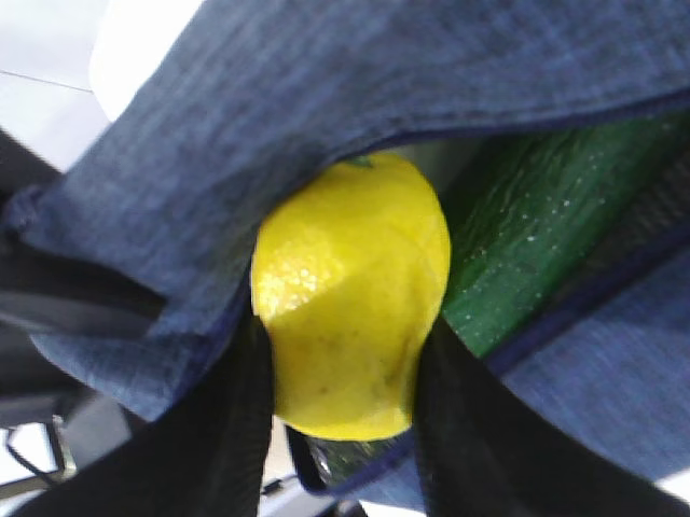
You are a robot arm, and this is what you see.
Comparing the lemon at column 350, row 292 and pixel column 235, row 424, the smaller distance from the camera belongs to pixel column 235, row 424.
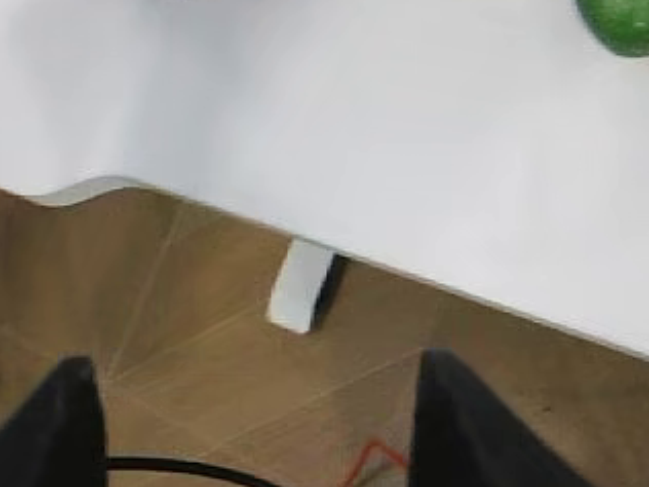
Comparing pixel column 532, row 405 and pixel column 54, row 298, the smaller distance from the camera belongs to pixel column 532, row 405.
